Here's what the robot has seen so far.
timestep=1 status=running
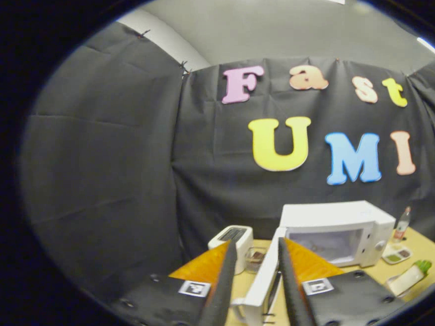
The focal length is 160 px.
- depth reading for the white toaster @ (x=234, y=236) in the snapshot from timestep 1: 58.3 cm
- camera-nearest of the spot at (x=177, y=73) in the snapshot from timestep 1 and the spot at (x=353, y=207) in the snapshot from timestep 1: the spot at (x=353, y=207) in the snapshot from timestep 1
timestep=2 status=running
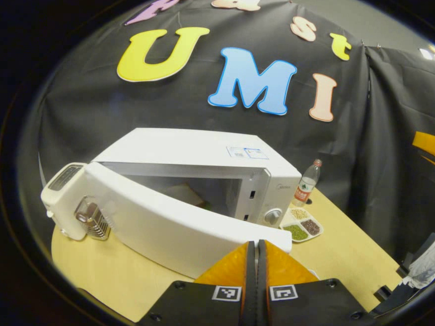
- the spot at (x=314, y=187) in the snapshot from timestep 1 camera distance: 73.5 cm
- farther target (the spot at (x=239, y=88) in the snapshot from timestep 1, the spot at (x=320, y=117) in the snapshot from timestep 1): the spot at (x=239, y=88) in the snapshot from timestep 1
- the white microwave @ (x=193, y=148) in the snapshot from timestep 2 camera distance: 35.3 cm
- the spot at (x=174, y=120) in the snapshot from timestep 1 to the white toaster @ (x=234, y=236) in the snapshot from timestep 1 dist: 90.6 cm
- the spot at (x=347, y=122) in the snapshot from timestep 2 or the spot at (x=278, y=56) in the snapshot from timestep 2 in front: the spot at (x=278, y=56) in the snapshot from timestep 2
